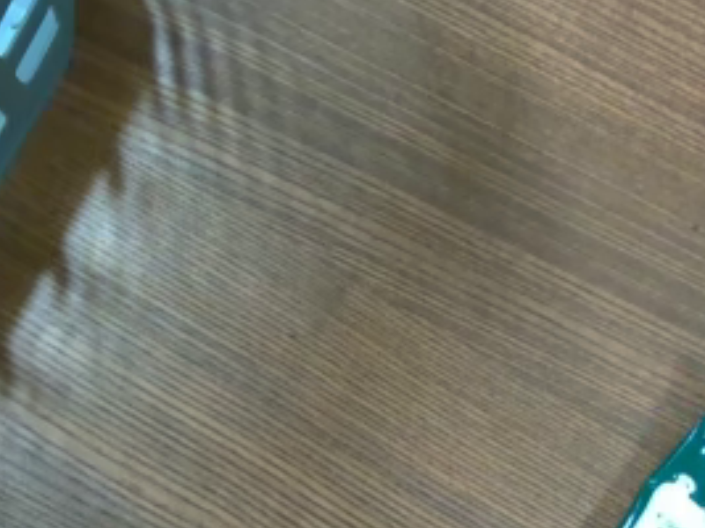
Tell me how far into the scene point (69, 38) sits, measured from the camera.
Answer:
Approximately 27.2 centimetres
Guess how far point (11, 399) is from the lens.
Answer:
Approximately 27.9 centimetres
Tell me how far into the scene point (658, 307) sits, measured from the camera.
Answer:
Approximately 28.8 centimetres
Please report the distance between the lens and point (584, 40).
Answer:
Approximately 30.1 centimetres
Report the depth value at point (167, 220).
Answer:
Approximately 28.9 centimetres
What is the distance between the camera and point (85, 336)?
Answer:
Approximately 28.3 centimetres
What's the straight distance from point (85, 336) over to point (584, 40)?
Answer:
Approximately 19.8 centimetres
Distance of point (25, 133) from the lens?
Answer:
Approximately 27.6 centimetres
